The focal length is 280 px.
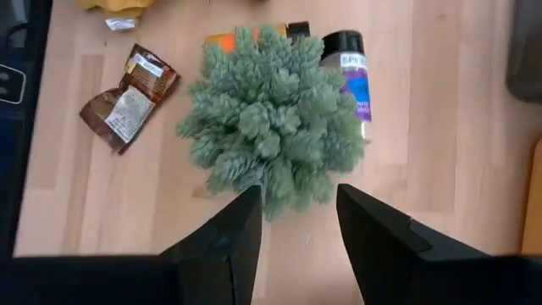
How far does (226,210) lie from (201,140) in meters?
0.126

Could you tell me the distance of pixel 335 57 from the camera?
269 mm

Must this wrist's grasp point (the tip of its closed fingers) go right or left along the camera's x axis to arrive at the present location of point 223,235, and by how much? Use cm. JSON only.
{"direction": "left", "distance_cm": 2.2}

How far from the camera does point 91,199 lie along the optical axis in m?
0.341

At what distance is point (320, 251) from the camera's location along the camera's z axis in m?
0.296

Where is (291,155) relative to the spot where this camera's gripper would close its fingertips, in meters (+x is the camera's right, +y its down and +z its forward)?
(0.005, -0.016, 0.084)

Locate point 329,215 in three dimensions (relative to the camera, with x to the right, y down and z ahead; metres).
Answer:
(0.064, 0.068, 0.298)

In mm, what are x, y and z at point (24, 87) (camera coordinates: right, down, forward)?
(-321, -84, 360)

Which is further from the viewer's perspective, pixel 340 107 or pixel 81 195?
pixel 81 195

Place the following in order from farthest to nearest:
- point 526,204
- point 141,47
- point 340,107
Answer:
1. point 141,47
2. point 526,204
3. point 340,107

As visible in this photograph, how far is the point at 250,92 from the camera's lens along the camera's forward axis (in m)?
0.186

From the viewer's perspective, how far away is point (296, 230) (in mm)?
301

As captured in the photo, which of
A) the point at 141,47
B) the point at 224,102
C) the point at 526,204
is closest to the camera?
the point at 224,102

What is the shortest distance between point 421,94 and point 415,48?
52 millimetres

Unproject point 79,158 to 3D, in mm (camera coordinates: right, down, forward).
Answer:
(-243, 8, 350)

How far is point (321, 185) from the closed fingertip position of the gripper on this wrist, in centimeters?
10.2

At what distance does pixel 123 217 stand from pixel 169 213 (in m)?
0.061

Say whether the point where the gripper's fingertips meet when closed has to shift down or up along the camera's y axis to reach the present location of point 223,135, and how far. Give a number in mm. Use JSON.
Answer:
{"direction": "up", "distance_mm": 30}

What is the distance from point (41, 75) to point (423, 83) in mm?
484

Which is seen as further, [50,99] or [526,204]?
[50,99]

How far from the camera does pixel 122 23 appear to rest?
333mm

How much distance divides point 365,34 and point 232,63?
0.183 metres

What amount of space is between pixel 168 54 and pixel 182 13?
0.055 metres

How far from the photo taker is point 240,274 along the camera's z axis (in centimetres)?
7.0

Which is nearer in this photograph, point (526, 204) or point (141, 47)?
point (526, 204)

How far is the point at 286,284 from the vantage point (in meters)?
0.297

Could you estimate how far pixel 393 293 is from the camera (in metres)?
0.067
